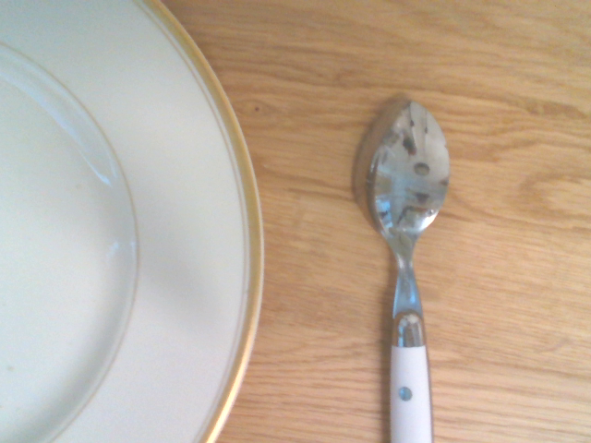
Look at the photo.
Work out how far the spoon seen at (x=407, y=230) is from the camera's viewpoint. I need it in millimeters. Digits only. 202
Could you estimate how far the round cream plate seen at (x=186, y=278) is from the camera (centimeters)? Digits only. 19.2
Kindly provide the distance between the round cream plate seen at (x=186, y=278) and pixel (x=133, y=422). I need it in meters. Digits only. 0.053
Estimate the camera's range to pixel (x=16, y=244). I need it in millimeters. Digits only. 205
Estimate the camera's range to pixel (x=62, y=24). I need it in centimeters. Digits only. 19.4
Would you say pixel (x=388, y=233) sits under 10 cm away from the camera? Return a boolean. false
